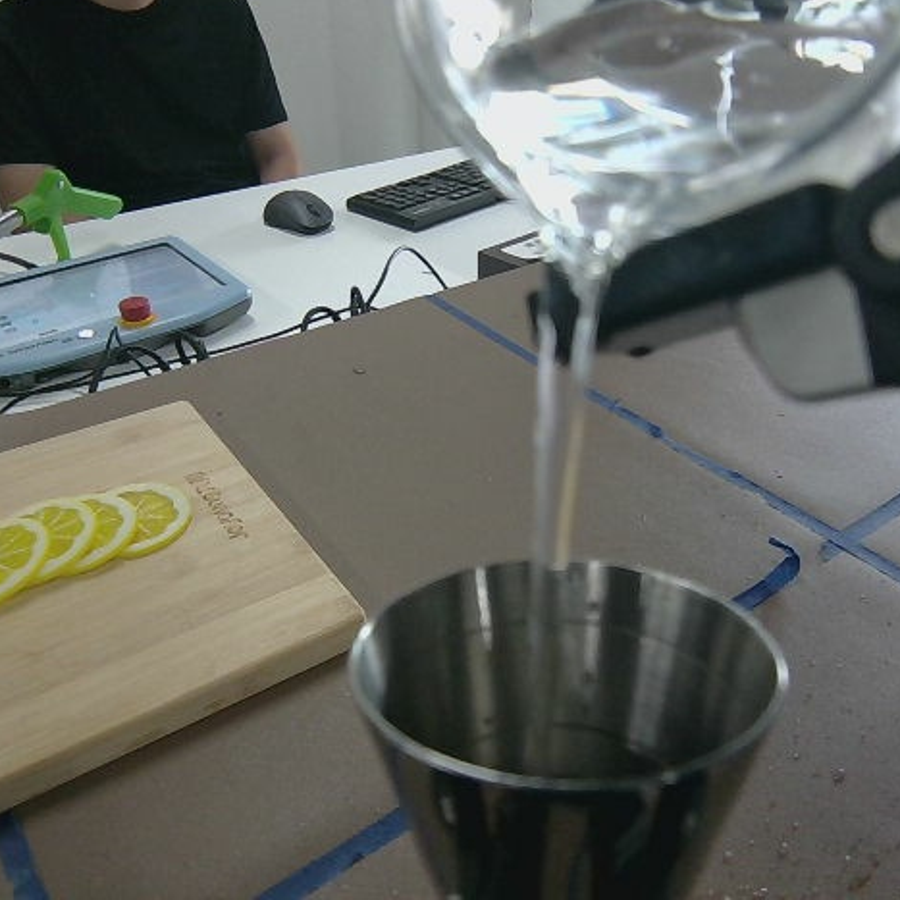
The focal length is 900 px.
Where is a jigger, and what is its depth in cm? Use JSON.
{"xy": [567, 721], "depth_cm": 18.9}
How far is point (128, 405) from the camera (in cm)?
59.2
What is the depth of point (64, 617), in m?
0.401
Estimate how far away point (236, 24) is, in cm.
147.5
